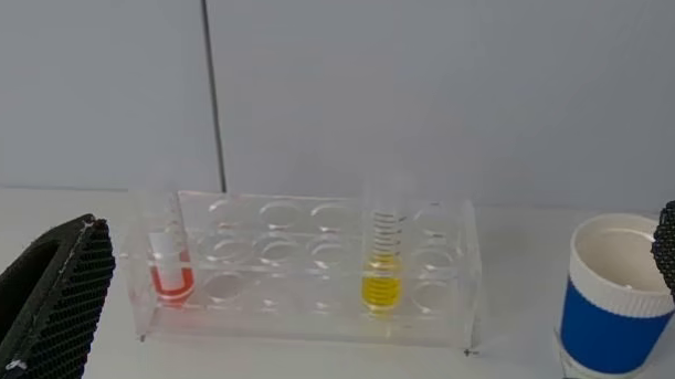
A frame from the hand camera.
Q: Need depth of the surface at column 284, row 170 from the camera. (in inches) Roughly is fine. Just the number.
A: 25
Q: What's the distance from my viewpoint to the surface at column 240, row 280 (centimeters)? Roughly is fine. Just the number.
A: 51
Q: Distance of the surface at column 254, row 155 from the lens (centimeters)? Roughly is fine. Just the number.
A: 62
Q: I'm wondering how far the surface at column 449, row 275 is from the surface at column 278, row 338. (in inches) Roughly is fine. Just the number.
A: 5
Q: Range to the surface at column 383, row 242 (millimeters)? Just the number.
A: 454
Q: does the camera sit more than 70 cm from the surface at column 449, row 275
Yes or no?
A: no
